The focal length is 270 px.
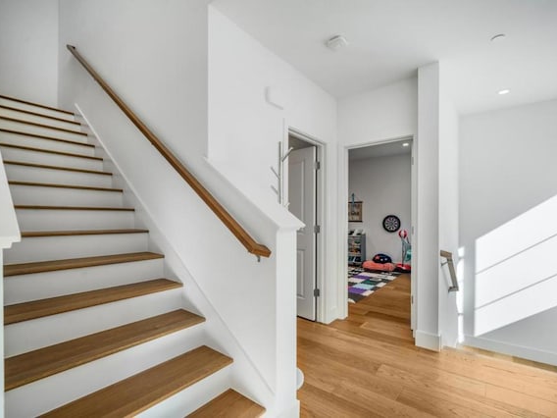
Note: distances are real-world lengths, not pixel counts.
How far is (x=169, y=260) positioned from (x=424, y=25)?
8.68ft

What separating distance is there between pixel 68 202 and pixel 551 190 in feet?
17.1

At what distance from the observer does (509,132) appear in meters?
3.53

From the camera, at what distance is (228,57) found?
81.9 inches

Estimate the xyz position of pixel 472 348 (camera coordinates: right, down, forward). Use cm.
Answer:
(264, 190, 362)

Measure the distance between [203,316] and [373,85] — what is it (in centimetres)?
291

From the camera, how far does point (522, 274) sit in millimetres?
3428

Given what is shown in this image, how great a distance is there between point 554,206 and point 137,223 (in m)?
4.71

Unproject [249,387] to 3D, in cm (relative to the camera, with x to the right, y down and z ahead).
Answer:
(-17, 104, 162)

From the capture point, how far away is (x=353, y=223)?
7.56 m

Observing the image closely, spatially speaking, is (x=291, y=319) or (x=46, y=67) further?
(x=46, y=67)

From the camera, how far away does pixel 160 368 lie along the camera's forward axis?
62.0 inches

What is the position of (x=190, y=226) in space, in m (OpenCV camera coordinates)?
(-0.62, 0.12, 1.97)

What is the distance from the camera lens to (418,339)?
262 cm

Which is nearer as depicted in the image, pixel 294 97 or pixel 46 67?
pixel 294 97

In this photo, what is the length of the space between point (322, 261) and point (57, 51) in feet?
15.1

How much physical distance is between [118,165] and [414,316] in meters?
3.41

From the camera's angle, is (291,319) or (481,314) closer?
(291,319)

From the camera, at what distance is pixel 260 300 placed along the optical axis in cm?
159

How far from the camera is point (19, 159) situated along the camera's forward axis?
2.48 metres

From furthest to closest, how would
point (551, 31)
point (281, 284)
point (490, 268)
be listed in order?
point (490, 268) > point (551, 31) > point (281, 284)

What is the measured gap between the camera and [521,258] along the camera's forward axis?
3.44 metres

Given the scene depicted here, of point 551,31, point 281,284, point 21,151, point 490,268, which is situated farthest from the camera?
point 490,268
